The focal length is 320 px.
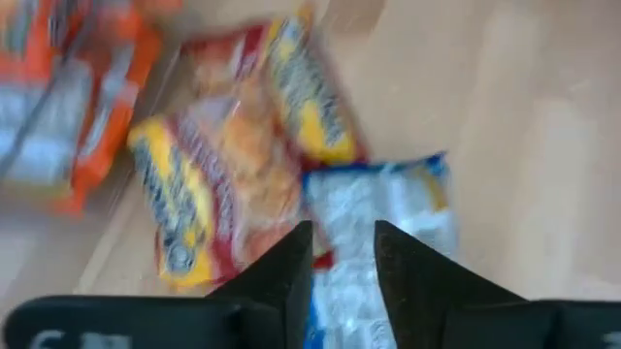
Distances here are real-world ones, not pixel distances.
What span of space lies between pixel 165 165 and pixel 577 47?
34.1cm

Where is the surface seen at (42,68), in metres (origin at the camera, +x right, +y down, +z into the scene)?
(-0.151, -0.061, 0.173)

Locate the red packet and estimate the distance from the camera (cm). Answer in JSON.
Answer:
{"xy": [218, 184], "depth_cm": 19.1}

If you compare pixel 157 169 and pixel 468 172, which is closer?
pixel 157 169

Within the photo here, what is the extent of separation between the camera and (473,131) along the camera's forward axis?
0.816ft

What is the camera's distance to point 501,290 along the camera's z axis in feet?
0.20

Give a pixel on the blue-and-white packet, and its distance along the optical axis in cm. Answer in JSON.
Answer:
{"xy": [381, 209], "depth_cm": 18.8}

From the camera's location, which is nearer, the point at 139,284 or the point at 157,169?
the point at 157,169

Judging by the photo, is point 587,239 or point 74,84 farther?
point 587,239

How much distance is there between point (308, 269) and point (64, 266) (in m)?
0.24

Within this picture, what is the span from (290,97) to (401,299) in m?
0.16

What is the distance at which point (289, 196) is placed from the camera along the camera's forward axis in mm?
195

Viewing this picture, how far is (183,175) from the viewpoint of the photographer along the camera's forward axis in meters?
0.20

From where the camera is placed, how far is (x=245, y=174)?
0.622ft

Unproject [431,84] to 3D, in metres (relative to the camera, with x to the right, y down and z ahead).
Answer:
(0.098, -0.077, 0.260)

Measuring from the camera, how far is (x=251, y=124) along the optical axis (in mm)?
188

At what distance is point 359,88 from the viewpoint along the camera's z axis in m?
0.26

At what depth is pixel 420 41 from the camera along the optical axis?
272mm

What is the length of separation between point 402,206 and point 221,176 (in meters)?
0.11
